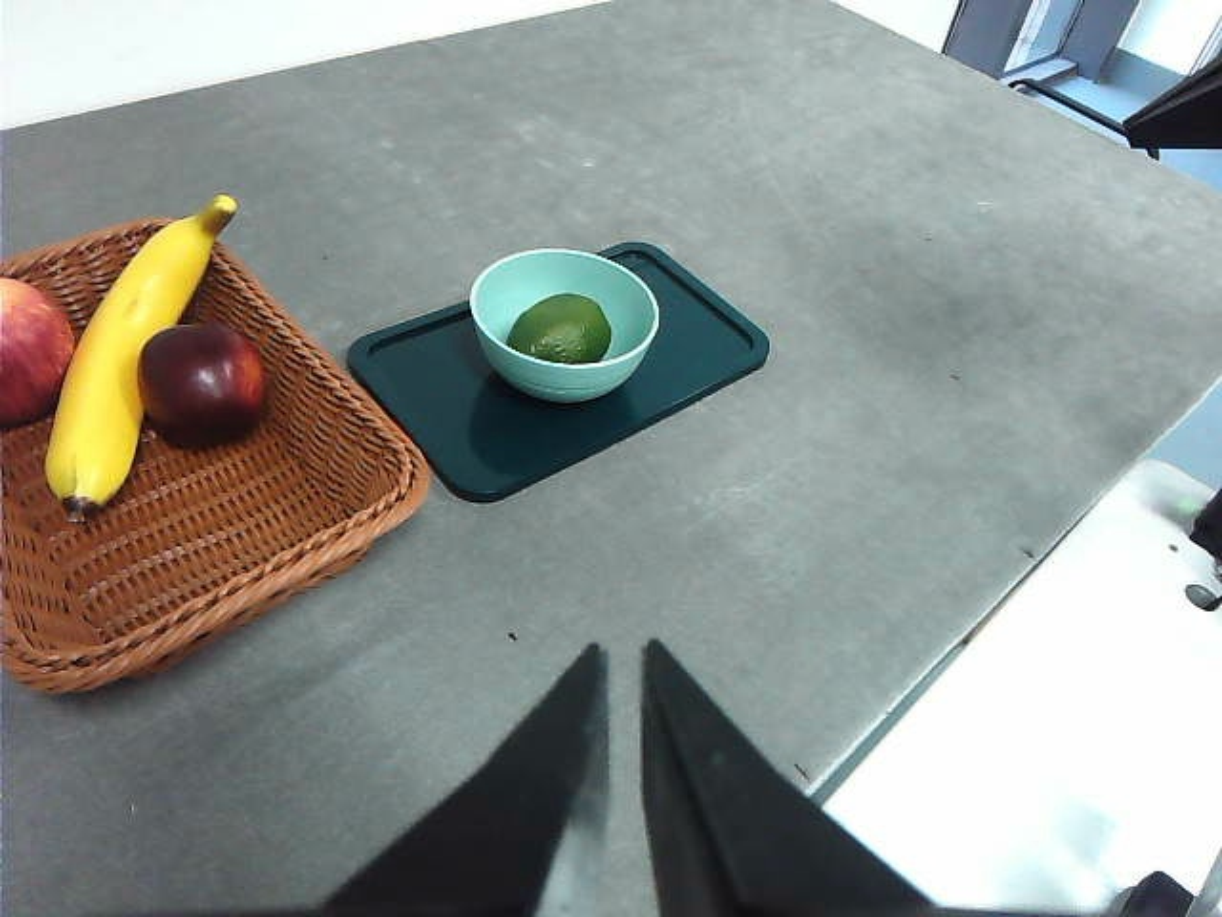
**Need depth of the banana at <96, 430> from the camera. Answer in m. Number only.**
0.448

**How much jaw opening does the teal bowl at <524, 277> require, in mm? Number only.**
116

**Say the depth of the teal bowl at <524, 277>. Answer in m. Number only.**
0.578

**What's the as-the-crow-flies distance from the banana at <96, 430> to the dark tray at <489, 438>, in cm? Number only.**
20.8

